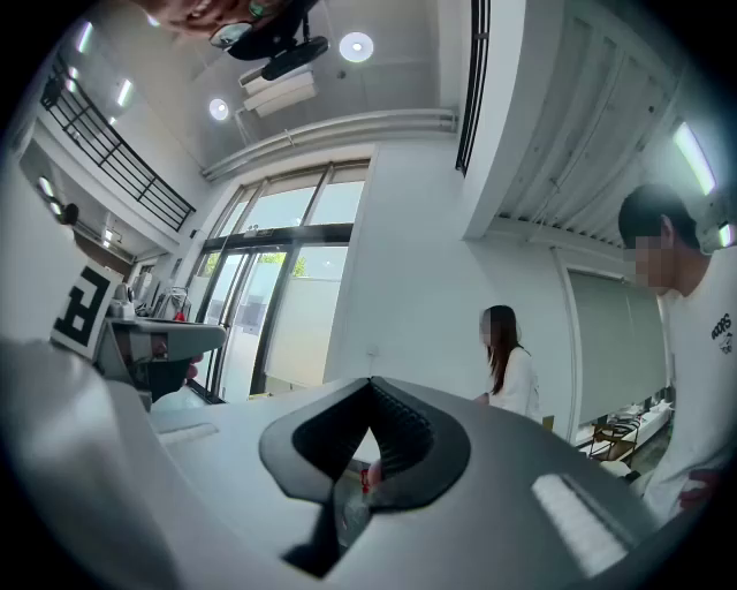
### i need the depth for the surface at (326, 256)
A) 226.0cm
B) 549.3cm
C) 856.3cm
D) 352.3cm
A)

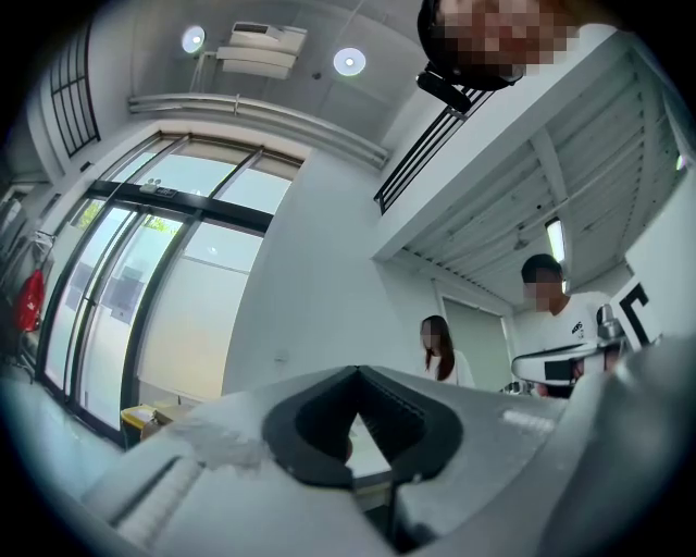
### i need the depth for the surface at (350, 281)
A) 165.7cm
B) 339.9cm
A)

